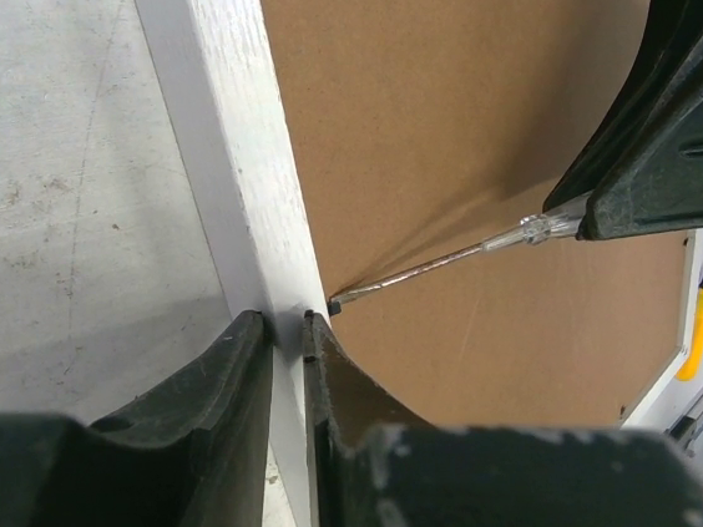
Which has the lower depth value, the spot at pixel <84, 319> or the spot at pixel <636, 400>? The spot at pixel <84, 319>.
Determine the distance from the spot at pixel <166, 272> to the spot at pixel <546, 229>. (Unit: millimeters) 124 millimetres.
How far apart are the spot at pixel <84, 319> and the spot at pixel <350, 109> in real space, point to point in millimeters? 96 millimetres.
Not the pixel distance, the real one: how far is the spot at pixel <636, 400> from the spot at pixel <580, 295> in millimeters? 161 millimetres.
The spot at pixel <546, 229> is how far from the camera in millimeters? 187 millimetres.
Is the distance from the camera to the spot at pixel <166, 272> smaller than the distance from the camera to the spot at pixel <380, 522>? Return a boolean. False
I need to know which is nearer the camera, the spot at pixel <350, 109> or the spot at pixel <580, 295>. The spot at pixel <350, 109>.
